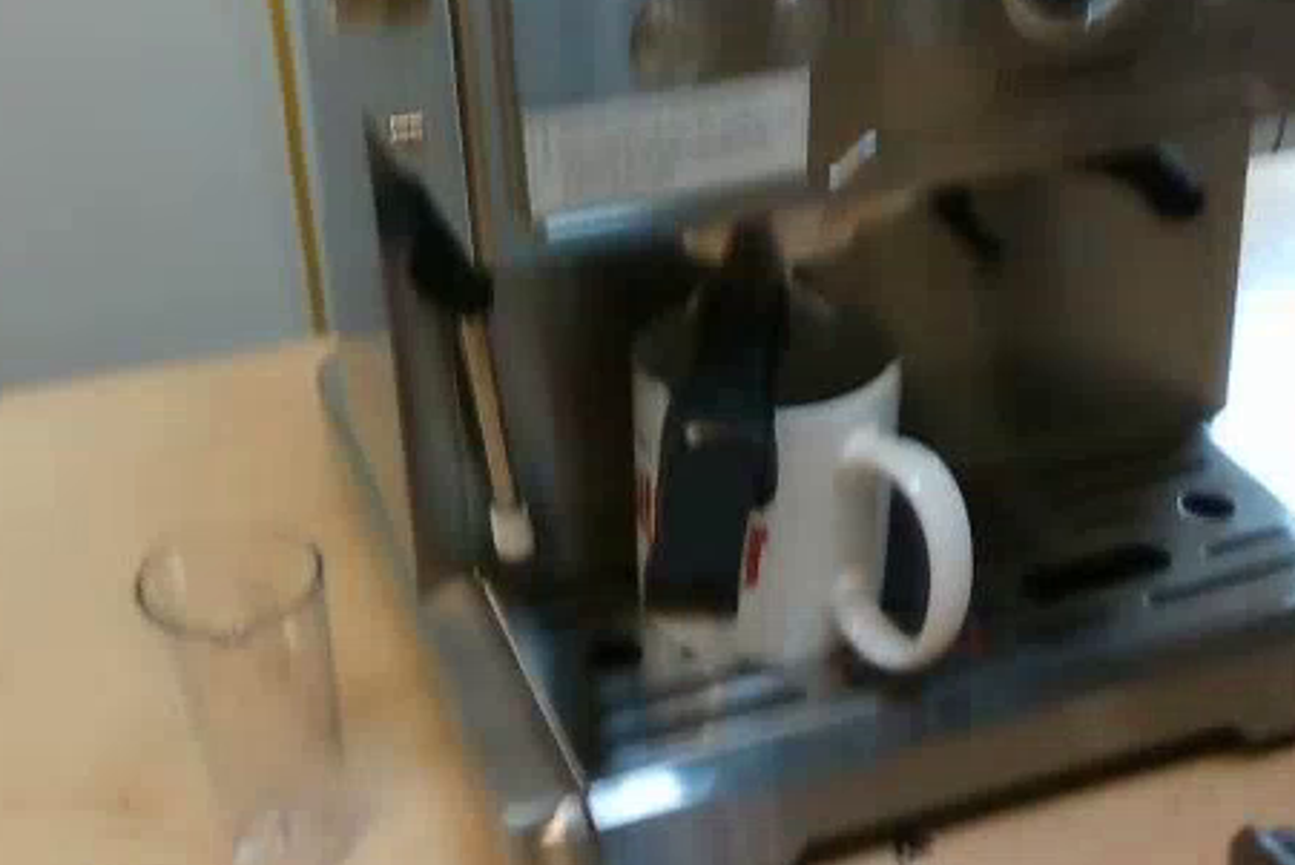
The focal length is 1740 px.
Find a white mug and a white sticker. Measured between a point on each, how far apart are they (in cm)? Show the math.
White mug: pixel (814, 556), depth ~ 52.0 cm
White sticker: pixel (636, 147), depth ~ 39.6 cm
Offset in the image plane ~ 10.4 cm
Depth offset = 52.0 - 39.6 = 12.4 cm
Distance = sqrt(offset in the image plane**2 + depth offset**2) = sqrt(10.4**2 + 12.4**2) = 16.2 cm
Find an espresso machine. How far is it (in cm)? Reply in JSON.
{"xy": [1000, 67], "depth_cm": 42.0}
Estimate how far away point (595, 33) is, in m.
0.378
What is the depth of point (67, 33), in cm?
111.5
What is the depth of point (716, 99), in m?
0.397
